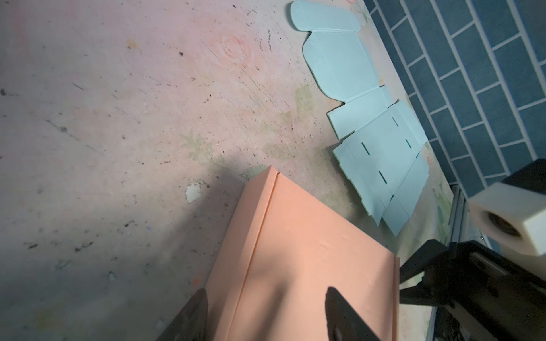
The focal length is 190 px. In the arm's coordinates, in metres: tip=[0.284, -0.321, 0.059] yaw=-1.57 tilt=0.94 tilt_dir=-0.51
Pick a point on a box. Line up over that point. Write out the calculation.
Box: pixel (293, 250)
Going straight down, the gripper lands at: (256, 295)
Offset right in the image ≈ 0.025 m
Offset up in the image ≈ 0.021 m
Image right, in the arm's axes = (cos(yaw), sin(yaw)) = (cos(-1.57), sin(-1.57)) = (0.001, -1.000)
Image up, in the arm's axes = (-sin(yaw), cos(yaw)) = (1.000, 0.001)
Move = offset right × image right + offset up × image up = 0.025 × (0.001, -1.000) + 0.021 × (1.000, 0.001) = (0.021, -0.025) m
Goal = tip + move = (0.284, -0.321) + (0.021, -0.025) = (0.305, -0.346) m
Distance to move = √(0.021² + (-0.025)²) = 0.033 m
Lined up to begin with (within 0.02 m)? 0.033 ≥ 0.02, so no
